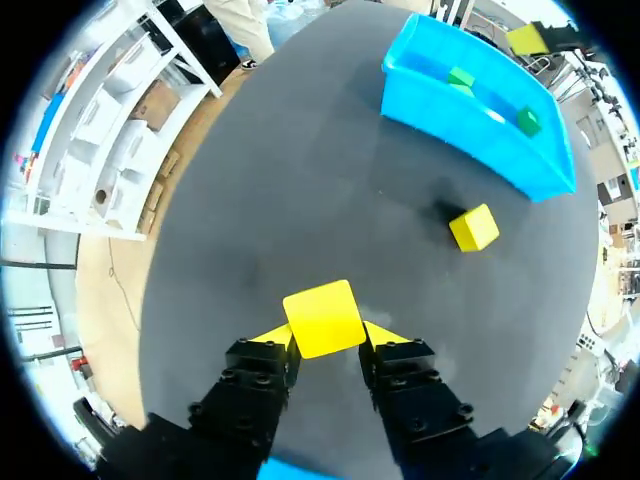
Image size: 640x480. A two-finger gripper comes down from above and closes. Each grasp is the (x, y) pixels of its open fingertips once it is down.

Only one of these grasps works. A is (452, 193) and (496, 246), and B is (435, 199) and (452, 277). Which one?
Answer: A

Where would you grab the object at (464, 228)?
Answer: [[451, 195], [471, 269]]

